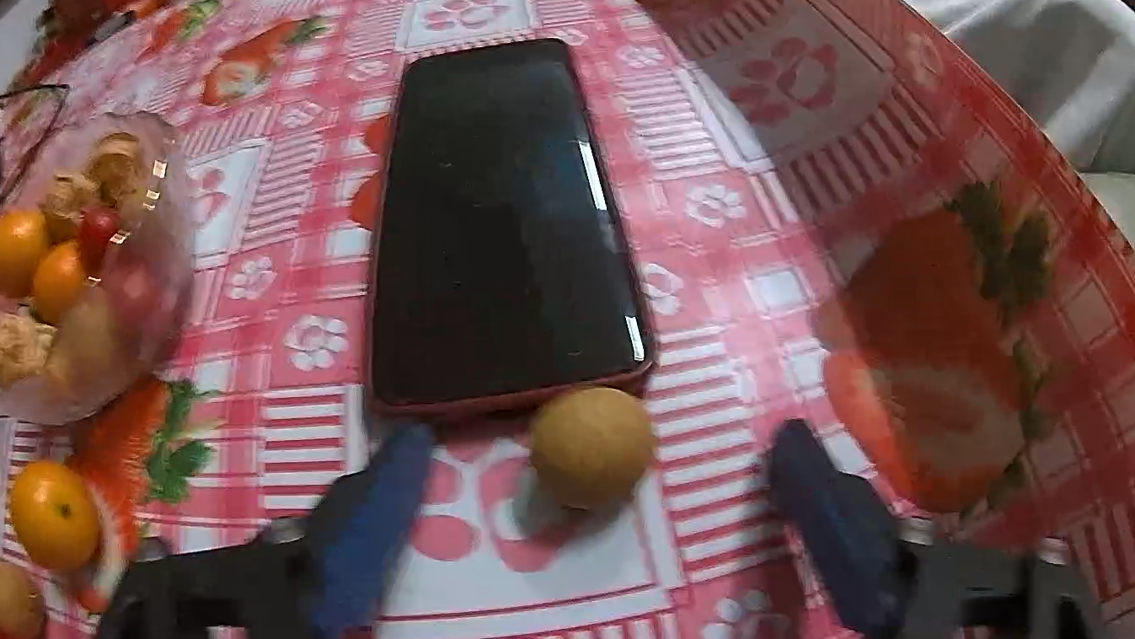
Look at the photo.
Prompt: To crop the tan round fruit at pixel column 592, row 444 out of the photo while keeping the dark phone, which edge should you trim from: bottom or top?
Response: bottom

Prompt: If a robot planned a grasp for the tan round fruit at pixel column 592, row 444 assuming it was the size of the dark phone, would it underestimate or overestimate the object's width?
Response: overestimate

Prompt: If a lid made to fit the dark phone were put over the tan round fruit at pixel column 592, row 444, would it be too small?
Response: no

